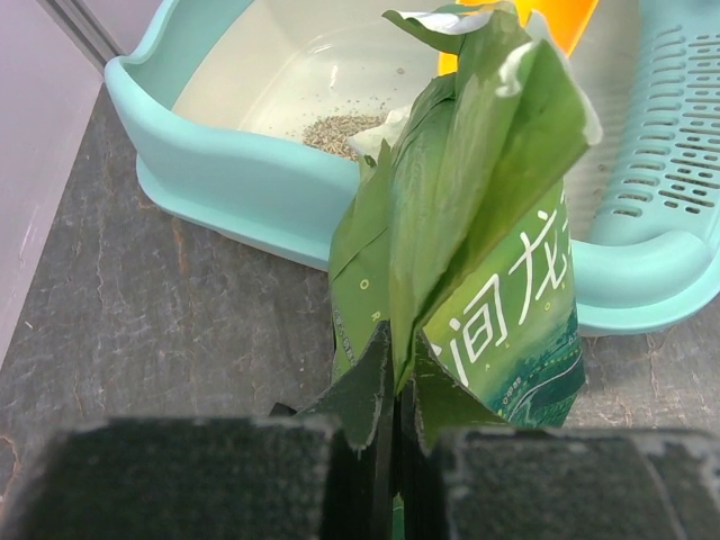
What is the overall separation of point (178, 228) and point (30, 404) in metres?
0.200

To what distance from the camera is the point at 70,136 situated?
0.602 meters

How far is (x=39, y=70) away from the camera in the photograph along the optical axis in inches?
22.75

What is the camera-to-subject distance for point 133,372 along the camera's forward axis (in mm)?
443

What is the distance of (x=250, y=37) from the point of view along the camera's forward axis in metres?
0.513

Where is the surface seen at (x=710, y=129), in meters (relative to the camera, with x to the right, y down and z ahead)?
(0.229, -0.092, 0.295)

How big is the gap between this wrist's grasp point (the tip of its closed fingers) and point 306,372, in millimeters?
268

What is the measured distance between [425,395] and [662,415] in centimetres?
31.9

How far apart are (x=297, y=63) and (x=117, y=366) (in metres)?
0.370

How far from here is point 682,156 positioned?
0.961ft

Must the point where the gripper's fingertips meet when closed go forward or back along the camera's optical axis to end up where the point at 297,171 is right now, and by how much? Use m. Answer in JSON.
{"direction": "forward", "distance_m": 0.149}

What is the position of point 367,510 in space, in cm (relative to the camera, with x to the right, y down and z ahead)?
(0.1, 2.7, 5.4)

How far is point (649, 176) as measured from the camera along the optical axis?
29.7cm

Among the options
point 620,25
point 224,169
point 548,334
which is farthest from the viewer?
point 620,25

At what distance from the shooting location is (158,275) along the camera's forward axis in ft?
1.593

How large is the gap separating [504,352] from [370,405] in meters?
0.128

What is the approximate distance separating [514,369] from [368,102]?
15.27 inches

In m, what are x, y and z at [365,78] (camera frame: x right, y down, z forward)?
(0.007, -0.213, 0.540)

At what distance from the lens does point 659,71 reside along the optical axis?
1.110ft

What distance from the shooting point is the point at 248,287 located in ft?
1.492

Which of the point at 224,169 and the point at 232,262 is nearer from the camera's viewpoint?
the point at 224,169

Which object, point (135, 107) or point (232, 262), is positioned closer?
point (135, 107)

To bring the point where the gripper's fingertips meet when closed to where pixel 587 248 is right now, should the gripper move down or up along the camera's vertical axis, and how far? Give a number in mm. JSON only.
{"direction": "up", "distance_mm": 32}

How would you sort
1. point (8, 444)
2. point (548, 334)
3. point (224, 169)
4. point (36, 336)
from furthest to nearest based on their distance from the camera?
point (36, 336), point (8, 444), point (224, 169), point (548, 334)

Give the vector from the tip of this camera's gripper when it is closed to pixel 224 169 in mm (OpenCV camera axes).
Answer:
(-102, -86, 183)

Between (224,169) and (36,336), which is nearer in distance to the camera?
(224,169)

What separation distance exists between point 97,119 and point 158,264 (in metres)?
0.249
